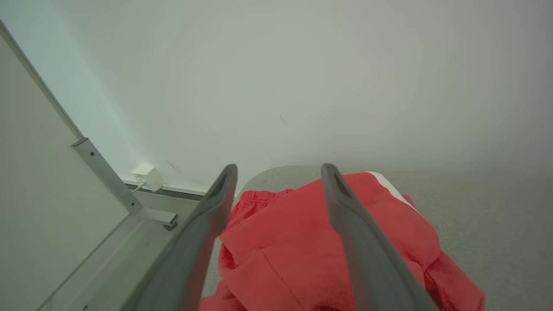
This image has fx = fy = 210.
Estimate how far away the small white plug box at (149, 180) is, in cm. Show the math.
Actual size: about 11.6 cm
Endpoints: (141, 165), (155, 191)
Size in pixels = sqrt((155 - 141)^2 + (191 - 165)^2) = 30 px
Distance from the camera = focal length * actual size / size in pixels = 210 * 11.6 / 30 = 81.2 cm
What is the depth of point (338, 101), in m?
0.447
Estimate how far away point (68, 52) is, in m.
0.587
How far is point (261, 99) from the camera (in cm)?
49.6
